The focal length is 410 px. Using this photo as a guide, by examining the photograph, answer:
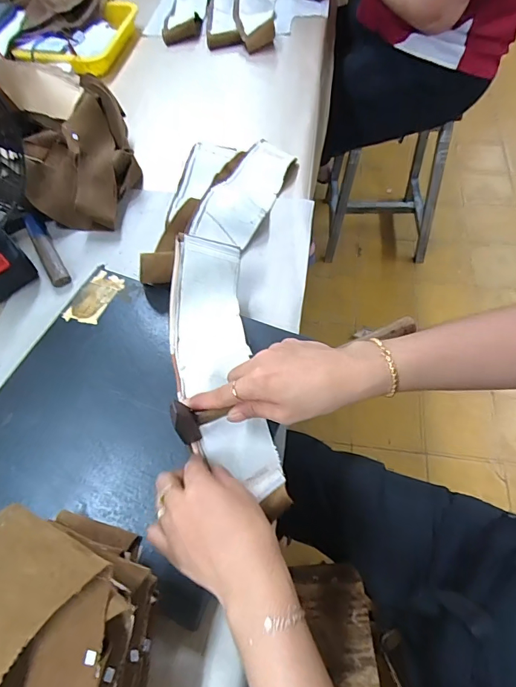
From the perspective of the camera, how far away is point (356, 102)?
98.4 cm

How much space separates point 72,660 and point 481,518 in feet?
1.64

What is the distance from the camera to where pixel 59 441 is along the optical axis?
1.383 ft

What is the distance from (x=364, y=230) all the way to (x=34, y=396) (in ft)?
4.20

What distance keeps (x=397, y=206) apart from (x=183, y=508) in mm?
1421

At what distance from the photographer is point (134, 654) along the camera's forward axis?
0.30m

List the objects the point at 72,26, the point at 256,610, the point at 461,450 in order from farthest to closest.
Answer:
the point at 461,450 → the point at 72,26 → the point at 256,610

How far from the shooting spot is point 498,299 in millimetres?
1399

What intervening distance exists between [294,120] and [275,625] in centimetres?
97.3

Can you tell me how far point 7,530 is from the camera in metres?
0.27

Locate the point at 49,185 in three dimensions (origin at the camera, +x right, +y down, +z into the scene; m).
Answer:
(-0.304, -0.232, 0.606)

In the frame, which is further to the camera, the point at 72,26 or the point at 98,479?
the point at 72,26

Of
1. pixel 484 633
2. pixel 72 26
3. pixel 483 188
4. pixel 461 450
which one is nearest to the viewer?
pixel 484 633

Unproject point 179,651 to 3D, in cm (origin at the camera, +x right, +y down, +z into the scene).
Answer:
(-6.6, 25.8, 34.8)

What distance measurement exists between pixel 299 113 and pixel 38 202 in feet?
2.02

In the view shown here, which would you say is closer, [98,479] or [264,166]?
[98,479]

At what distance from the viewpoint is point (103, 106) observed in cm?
63.3

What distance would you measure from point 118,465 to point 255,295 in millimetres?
260

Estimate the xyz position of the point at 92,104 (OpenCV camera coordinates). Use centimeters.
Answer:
(-25.1, -36.4, 62.9)

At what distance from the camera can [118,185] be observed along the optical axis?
2.032ft

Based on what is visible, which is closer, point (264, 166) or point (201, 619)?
point (201, 619)

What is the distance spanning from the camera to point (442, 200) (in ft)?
5.22

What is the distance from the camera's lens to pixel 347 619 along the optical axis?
53.3 cm
